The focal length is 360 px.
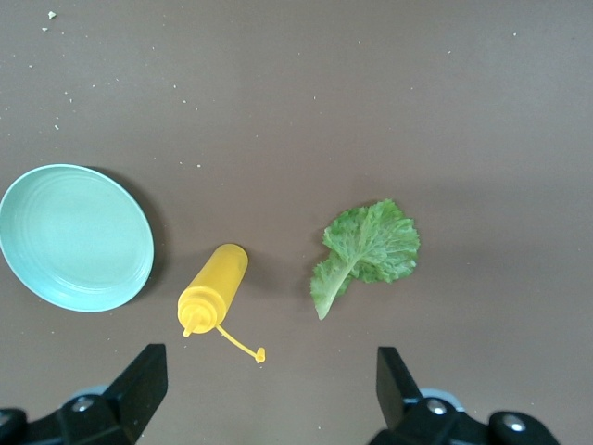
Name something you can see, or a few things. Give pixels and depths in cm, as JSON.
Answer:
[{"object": "yellow squeeze bottle", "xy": [214, 298], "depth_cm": 34.0}, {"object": "pale green plate", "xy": [74, 236], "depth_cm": 47.3}, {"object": "crinkled green lettuce leaf", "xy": [369, 249], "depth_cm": 45.3}]

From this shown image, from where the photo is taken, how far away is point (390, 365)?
0.423ft

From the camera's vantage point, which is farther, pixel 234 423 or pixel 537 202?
pixel 234 423

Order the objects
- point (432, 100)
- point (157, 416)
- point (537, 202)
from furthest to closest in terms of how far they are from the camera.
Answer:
point (157, 416)
point (537, 202)
point (432, 100)

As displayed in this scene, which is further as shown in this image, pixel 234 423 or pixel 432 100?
pixel 234 423

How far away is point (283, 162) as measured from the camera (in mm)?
443

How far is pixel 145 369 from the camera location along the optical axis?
0.128m

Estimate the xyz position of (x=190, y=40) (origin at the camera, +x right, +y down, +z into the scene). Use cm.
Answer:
(-12.4, -20.9, 40.6)

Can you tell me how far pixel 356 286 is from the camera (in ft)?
1.605

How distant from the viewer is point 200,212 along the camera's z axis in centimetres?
46.3

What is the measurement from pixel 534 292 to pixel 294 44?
17.63 inches

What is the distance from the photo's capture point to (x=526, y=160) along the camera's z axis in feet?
1.428

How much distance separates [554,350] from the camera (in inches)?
20.07

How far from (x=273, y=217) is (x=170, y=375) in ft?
0.970

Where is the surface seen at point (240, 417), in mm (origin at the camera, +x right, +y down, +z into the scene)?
(-92, 303, 557)

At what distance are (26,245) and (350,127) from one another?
17.72 inches

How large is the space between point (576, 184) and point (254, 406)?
54.2cm

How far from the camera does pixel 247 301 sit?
499mm
